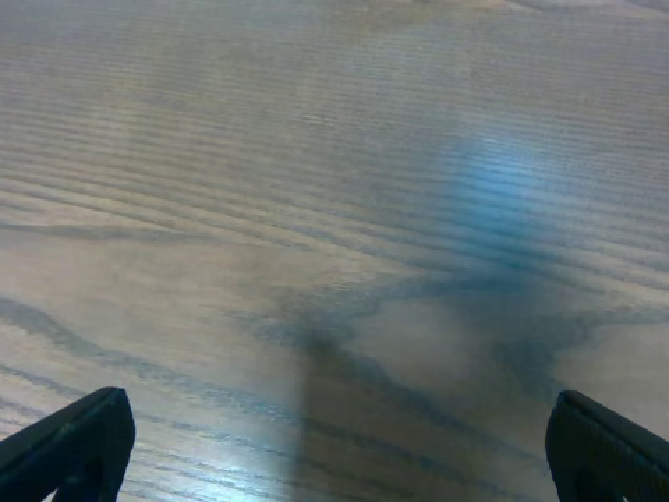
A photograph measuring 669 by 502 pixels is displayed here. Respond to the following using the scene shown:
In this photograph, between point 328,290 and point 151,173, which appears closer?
point 328,290

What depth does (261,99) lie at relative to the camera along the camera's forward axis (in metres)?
0.263

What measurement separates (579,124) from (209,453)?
24.2 centimetres

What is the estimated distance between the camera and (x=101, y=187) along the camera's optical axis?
24.7 centimetres

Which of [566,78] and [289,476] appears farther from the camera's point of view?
[566,78]

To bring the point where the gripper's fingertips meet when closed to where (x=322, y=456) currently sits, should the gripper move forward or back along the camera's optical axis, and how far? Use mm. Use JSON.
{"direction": "forward", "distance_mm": 88}

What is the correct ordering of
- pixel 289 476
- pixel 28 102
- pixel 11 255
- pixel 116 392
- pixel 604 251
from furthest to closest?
pixel 28 102 → pixel 11 255 → pixel 604 251 → pixel 289 476 → pixel 116 392

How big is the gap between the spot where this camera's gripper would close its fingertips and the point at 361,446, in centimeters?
10.0

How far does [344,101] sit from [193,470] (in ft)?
0.657

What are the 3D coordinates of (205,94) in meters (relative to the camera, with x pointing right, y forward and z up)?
(-0.077, 0.268, 0.093)

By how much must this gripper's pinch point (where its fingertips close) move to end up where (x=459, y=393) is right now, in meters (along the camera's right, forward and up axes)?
(0.053, 0.093, -0.026)

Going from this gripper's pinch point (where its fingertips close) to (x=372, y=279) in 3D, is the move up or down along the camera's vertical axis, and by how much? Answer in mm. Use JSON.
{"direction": "up", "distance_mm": 21}

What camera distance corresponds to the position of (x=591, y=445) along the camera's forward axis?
0.257 feet

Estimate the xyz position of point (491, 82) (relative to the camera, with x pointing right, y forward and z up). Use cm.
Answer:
(8.8, 25.4, 9.5)

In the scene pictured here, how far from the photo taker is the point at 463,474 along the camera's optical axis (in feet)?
0.578

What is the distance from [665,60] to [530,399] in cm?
20.9

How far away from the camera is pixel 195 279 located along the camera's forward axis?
8.65 inches

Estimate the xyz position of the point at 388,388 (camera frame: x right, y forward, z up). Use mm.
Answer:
(23, 192, -58)

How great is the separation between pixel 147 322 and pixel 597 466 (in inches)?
7.49

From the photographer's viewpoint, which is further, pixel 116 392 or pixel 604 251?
pixel 604 251

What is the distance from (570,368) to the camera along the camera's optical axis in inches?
7.44

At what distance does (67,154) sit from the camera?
10.17 inches

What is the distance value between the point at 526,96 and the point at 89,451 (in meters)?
0.255

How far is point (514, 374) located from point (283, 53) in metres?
0.221

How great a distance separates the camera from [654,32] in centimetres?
26.0

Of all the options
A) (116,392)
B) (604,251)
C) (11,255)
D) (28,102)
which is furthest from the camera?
(28,102)

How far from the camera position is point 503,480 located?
0.174 m
